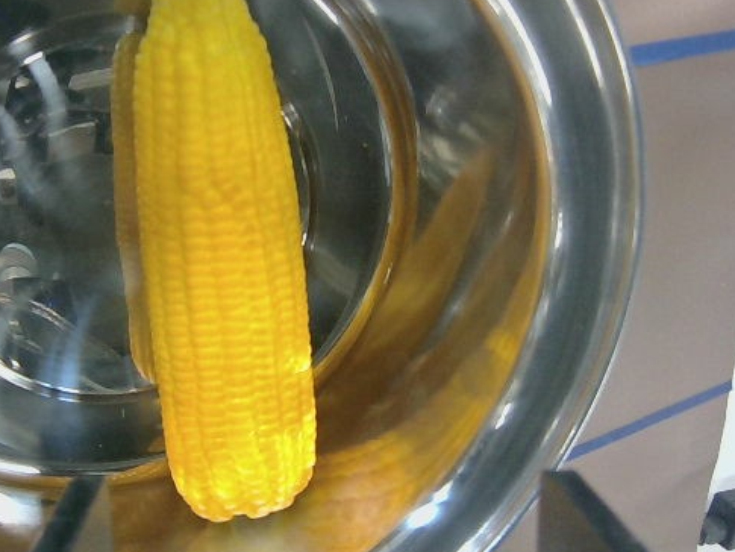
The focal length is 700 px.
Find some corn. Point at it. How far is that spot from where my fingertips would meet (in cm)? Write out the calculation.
Where the fingertips would meet: at (317, 489), depth ≈ 16.0 cm
Corn: at (220, 238), depth ≈ 19.2 cm
Forward = object depth - fingertip depth = 19.2 - 16.0 = 3.2 cm
Right of the fingertips ≈ -2.4 cm
Down from the fingertips ≈ -5.7 cm
Total distance = sqrt(forward^2 + right^2 + down^2) = sqrt(3.2^2 + (-2.4)^2 + (-5.7)^2) = 7.0 cm
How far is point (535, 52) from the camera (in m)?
0.17
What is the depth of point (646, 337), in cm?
41.5
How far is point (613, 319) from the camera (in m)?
0.20
